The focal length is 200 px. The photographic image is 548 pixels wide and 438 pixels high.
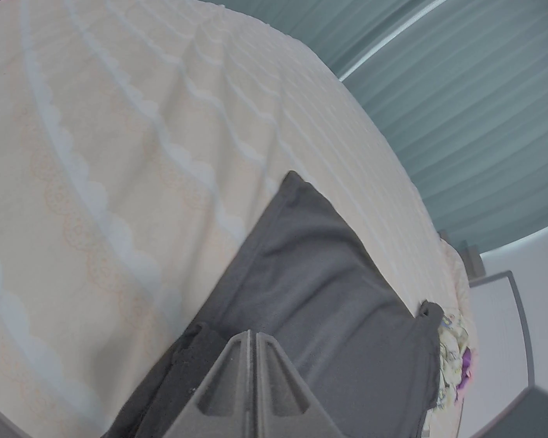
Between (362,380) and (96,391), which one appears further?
(362,380)

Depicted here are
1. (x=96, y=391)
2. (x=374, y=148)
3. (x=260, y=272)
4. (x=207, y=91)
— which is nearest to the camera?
(x=96, y=391)

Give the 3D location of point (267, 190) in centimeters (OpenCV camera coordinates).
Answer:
(-0.6, -2.9, 20.6)

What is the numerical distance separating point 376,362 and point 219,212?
0.264 meters

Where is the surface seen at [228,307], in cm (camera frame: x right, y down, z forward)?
(-2.9, 5.8, 12.3)

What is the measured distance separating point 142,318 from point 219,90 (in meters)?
0.251

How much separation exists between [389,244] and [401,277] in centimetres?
7.5

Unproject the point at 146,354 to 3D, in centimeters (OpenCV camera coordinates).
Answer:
(-6.9, 7.5, 8.4)

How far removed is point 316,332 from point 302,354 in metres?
0.026

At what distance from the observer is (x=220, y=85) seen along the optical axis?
22.7 centimetres

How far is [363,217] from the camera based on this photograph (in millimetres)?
342

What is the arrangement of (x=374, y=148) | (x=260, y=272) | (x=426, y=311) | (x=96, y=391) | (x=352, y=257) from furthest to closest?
(x=374, y=148) → (x=426, y=311) → (x=352, y=257) → (x=260, y=272) → (x=96, y=391)

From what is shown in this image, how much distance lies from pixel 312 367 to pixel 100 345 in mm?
156

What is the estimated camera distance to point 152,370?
0.079 m

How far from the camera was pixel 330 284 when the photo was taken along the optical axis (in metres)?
0.203

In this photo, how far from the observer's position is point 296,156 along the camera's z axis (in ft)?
0.892

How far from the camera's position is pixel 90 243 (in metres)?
0.087

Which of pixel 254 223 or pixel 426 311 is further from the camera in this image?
pixel 426 311

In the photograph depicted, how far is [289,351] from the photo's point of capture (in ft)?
0.454

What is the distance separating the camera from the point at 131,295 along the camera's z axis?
0.093 metres

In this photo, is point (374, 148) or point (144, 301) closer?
point (144, 301)

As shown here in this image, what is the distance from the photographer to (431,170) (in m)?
1.253

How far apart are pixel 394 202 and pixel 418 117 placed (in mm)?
1054
